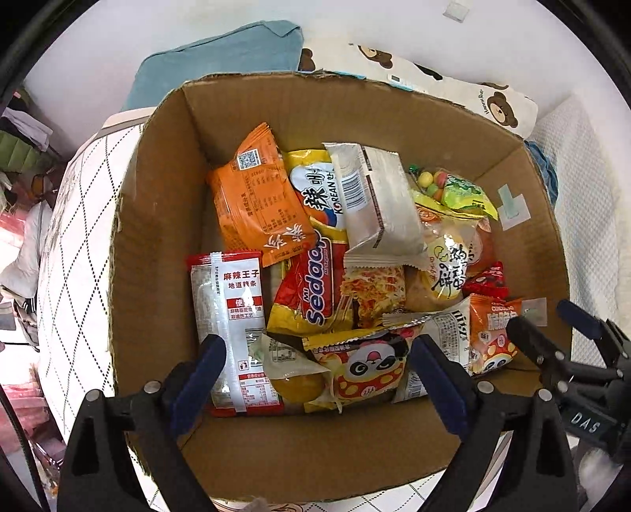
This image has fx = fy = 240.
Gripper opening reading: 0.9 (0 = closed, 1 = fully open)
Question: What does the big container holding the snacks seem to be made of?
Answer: It seems to be made of brown cardboard.

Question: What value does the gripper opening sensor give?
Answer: 0.9

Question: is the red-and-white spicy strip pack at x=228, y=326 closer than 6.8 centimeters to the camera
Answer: No.

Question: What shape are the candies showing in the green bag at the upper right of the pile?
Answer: They look like small round balls.

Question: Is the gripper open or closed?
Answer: The gripper is open, with its jaws spread apart.

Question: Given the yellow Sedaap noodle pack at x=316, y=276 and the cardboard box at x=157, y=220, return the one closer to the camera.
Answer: The cardboard box is in front.

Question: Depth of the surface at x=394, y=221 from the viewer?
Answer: Roughly 15.4 centimeters from the viewpoint.

